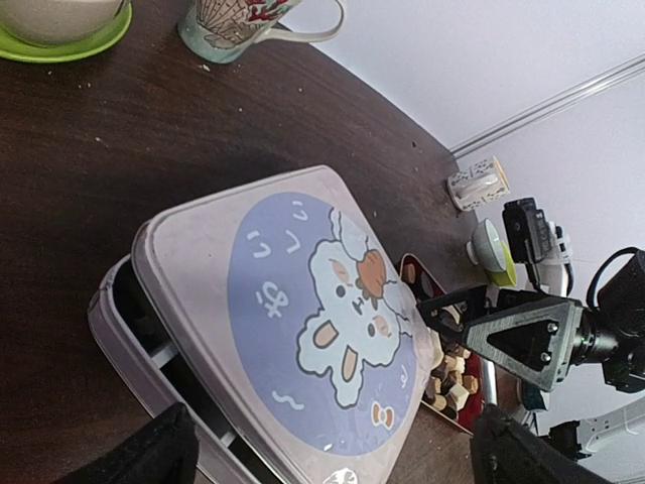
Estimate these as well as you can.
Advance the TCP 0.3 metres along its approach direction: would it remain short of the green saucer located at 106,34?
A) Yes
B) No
B)
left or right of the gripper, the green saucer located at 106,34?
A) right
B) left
B)
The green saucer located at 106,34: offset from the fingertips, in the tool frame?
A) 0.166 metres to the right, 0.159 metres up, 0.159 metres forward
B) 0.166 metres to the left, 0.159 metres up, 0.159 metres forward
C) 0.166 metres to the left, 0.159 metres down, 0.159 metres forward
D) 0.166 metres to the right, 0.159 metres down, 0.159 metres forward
B)
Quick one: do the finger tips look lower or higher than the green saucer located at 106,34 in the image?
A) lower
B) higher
A)
